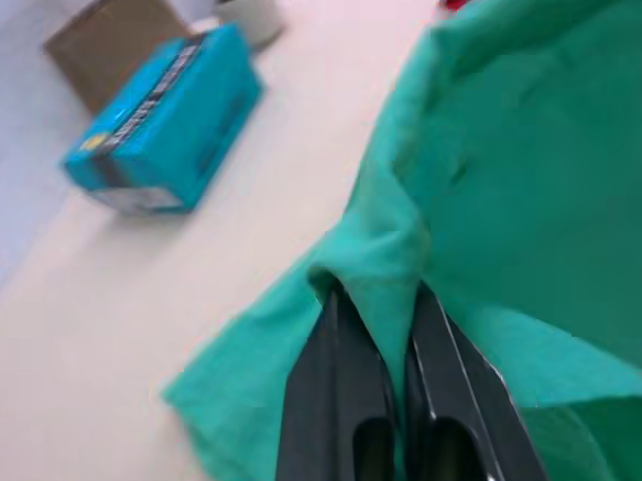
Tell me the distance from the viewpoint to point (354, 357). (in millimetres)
63 mm, roughly.
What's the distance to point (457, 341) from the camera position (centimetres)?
It's about 6.6 cm away.
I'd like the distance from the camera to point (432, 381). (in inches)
2.4 in.
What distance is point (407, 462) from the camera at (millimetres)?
62 mm from the camera.
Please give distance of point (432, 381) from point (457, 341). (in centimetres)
They're about 0.9 cm apart.
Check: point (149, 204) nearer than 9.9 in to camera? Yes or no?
no
